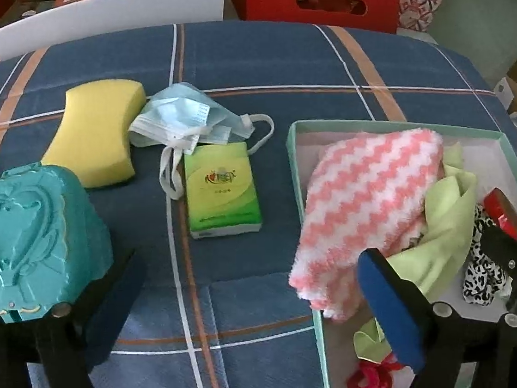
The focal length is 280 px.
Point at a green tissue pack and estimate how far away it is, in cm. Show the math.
Location: (222, 196)
Edges: (217, 145), (226, 235)
Size in pixels = sqrt((226 - 217)^2 + (235 - 145)^2) = 90 px
Real size ≈ 6.5 cm
Distance = focal length * real size / size in pixels = 280 * 6.5 / 90 = 20.2 cm
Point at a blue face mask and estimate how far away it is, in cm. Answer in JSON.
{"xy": [185, 121], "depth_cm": 20.6}
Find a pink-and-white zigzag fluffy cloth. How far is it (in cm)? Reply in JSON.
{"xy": [370, 197], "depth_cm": 17.1}
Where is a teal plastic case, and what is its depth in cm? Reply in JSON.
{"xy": [28, 243], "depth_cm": 9.7}
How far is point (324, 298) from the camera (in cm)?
14.5
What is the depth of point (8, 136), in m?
0.218
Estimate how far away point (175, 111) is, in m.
0.210
